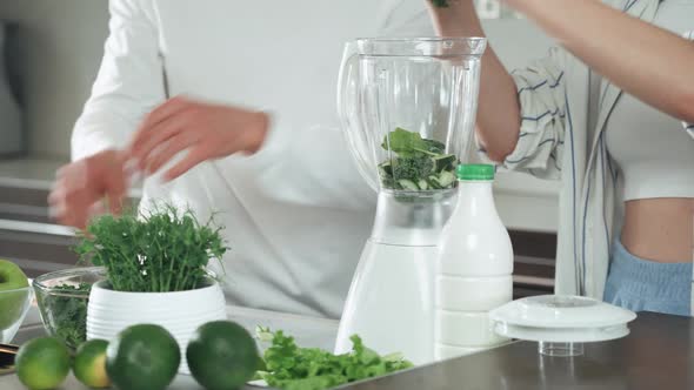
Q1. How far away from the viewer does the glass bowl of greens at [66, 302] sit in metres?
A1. 2.17

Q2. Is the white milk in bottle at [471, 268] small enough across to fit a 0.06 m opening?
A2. No.

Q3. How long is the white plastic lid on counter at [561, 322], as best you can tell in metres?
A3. 0.16

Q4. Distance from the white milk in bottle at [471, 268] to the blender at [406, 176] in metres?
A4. 0.20

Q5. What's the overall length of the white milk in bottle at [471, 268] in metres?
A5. 0.22

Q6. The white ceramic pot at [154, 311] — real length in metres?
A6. 0.16

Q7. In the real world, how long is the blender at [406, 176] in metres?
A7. 0.40

